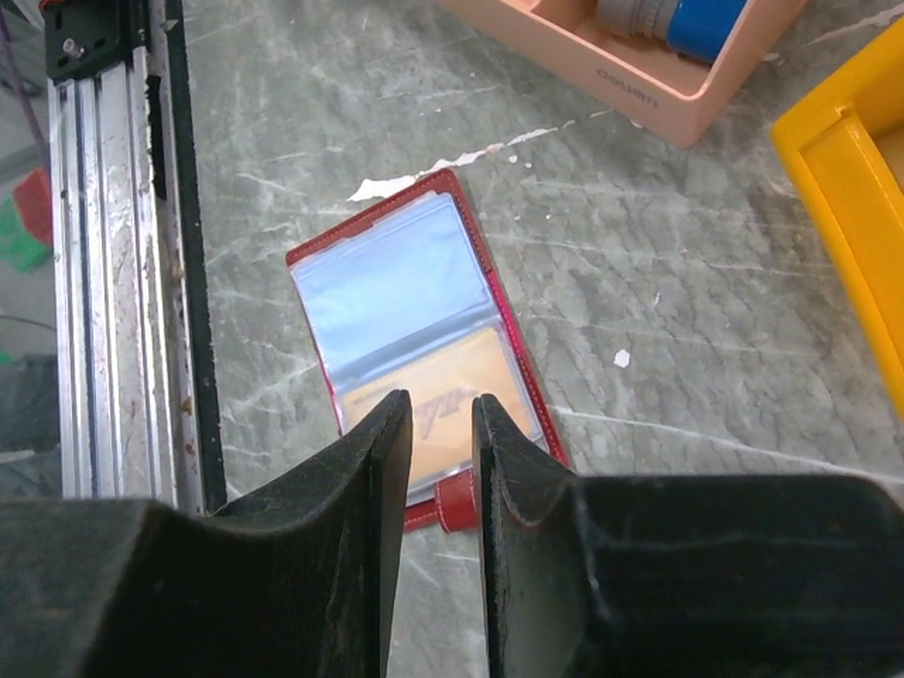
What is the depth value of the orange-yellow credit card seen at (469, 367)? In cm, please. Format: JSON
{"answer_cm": 26.0}
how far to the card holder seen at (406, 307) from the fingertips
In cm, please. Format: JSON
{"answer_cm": 13.1}
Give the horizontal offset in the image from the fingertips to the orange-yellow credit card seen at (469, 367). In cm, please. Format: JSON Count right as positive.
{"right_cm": 0.6}
